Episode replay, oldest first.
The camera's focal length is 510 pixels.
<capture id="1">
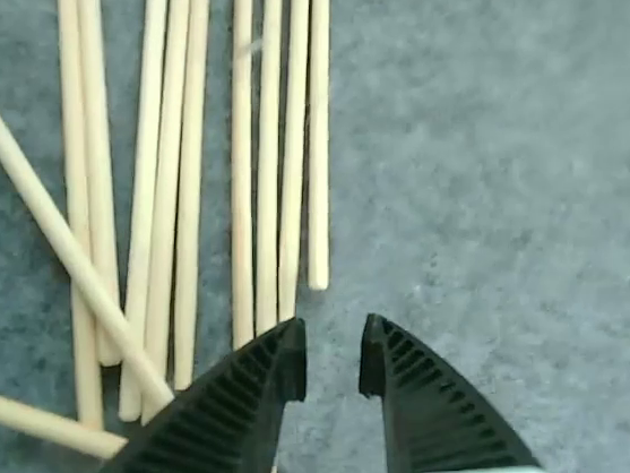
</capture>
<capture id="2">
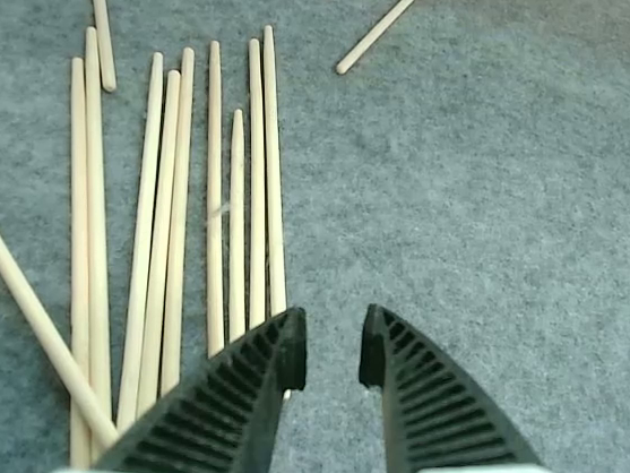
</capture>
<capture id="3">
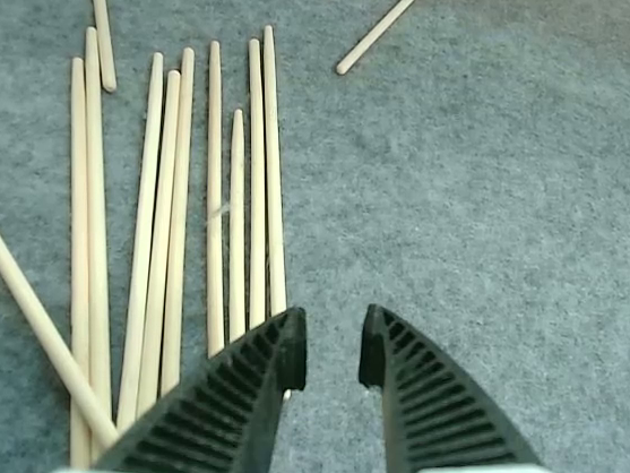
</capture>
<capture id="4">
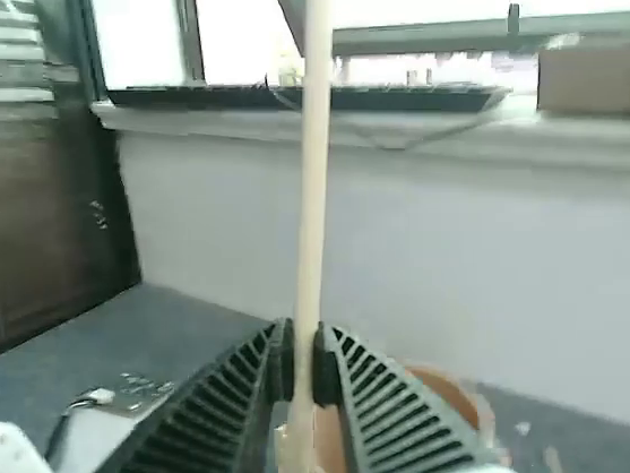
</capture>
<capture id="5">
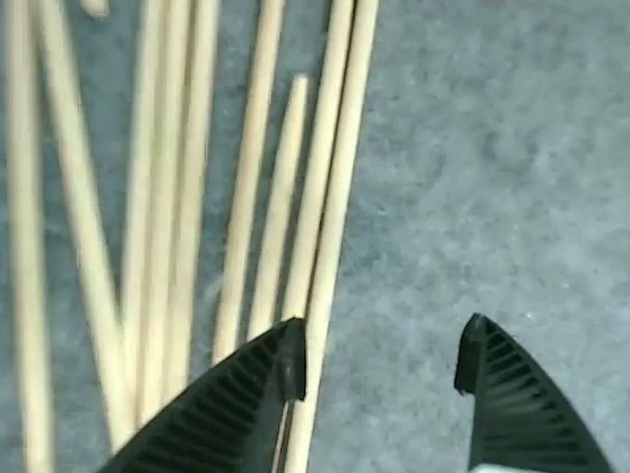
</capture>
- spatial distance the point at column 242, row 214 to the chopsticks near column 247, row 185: 8 millimeters.
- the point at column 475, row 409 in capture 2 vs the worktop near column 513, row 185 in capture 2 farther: The worktop near column 513, row 185 in capture 2.
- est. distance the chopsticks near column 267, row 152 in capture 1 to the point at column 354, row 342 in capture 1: 60 millimeters.
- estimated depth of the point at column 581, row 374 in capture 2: 210 millimeters.
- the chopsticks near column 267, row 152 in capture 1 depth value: 147 millimeters.
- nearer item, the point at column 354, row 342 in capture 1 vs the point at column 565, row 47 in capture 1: The point at column 354, row 342 in capture 1.
